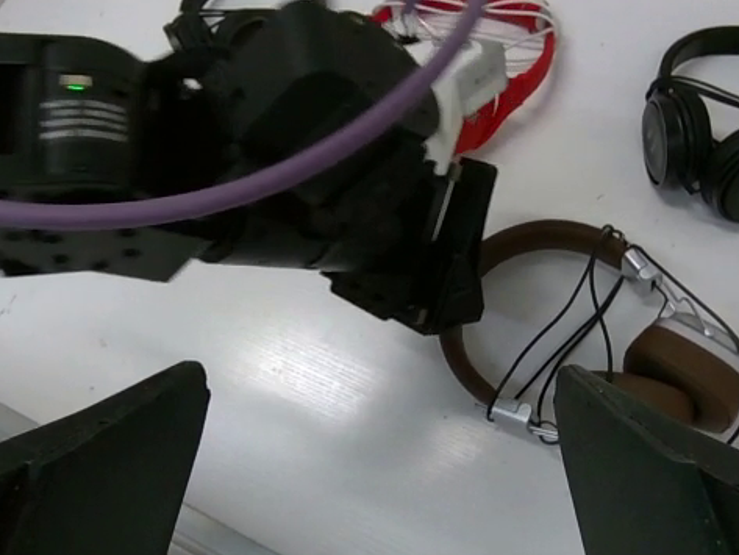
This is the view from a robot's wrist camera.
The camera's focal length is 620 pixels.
i need the depth for the headphones at <677, 374>
Options: 88.5 cm | 141.6 cm | 34.5 cm | 55.3 cm
34.5 cm
i need the depth for the point at <622, 89>
Options: 88.4 cm | 50.6 cm | 29.0 cm | 154.5 cm
50.6 cm
i need the depth for the point at <731, 216>
Options: 42.1 cm | 83.0 cm
42.1 cm
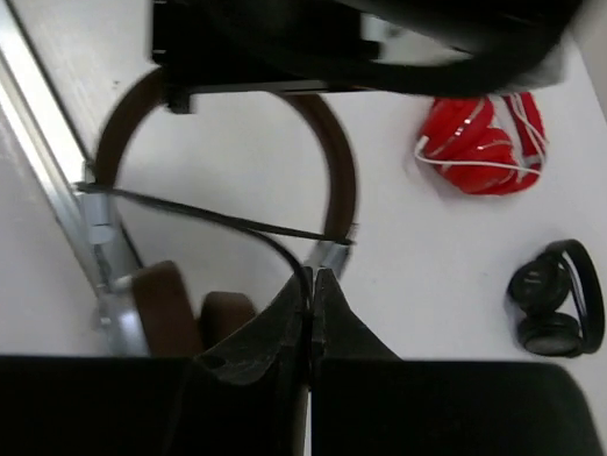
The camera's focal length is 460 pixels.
i need the depth for the point at <384, 406>
Options: 3.1 cm | 2.0 cm
3.1 cm
i need the depth for the point at <4, 282>
Options: 35.0 cm | 57.9 cm
35.0 cm
i need the depth for the point at <216, 285>
Options: 41.7 cm | 26.2 cm
41.7 cm
